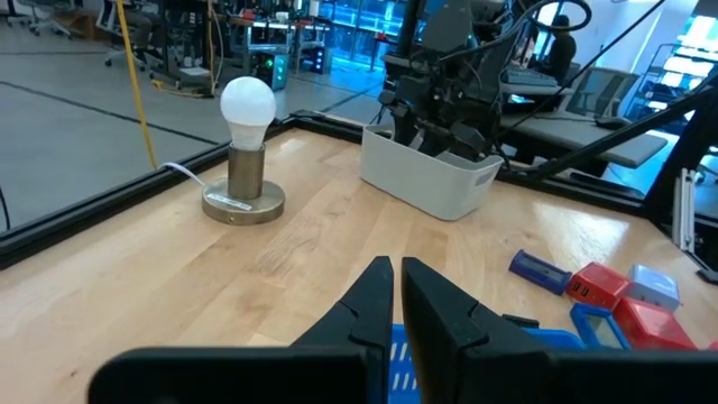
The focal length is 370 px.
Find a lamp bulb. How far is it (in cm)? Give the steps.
Pixel: (248, 102)
Endpoints: (247, 76), (247, 149)
Size in pixels = 149 - 76 = 73 px
Real size: about 7.8 cm
Distance = focal length * real size / size in pixels = 370 * 7.8 / 73 = 39.5 cm
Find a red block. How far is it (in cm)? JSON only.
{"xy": [597, 287], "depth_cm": 37.9}
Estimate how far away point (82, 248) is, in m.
0.328
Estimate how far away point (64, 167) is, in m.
2.139
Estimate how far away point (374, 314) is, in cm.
6.9
